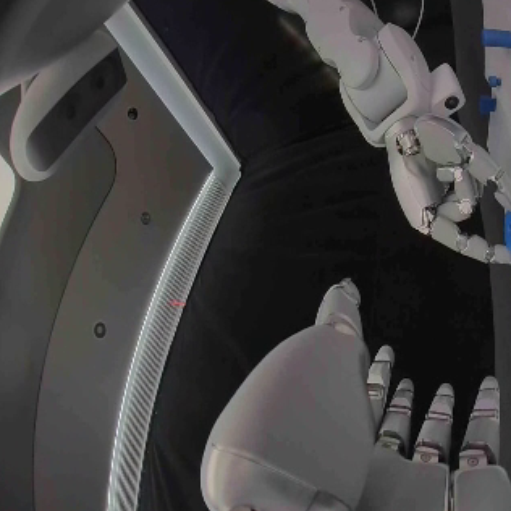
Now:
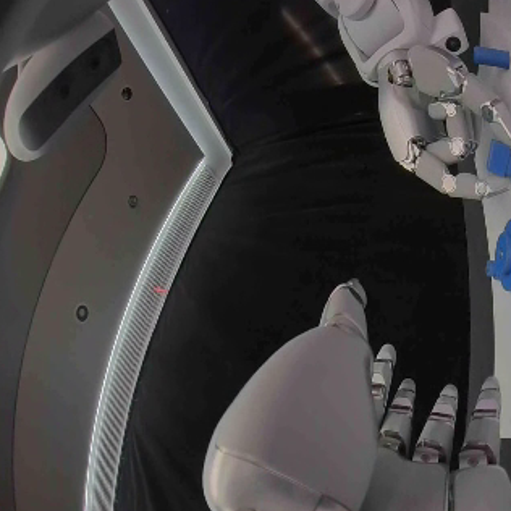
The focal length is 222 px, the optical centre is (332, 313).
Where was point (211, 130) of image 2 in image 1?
[218, 142]
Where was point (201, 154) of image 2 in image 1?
[210, 167]
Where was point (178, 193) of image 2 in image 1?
[189, 207]
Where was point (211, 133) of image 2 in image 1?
[218, 146]
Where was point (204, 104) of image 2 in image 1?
[209, 118]
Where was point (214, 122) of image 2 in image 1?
[220, 134]
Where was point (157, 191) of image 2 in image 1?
[168, 207]
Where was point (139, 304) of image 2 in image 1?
[156, 319]
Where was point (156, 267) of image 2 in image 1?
[171, 281]
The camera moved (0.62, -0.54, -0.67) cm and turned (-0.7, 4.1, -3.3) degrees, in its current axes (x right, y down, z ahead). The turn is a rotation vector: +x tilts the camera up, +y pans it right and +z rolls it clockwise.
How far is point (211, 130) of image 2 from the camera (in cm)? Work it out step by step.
Match in image 1: (218, 142)
Lens distortion: too large to triangulate
Estimated depth ≈ 126.0 cm
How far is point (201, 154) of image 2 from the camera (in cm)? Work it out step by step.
Match in image 1: (210, 167)
Lens distortion: too large to triangulate
Estimated depth ≈ 123.6 cm
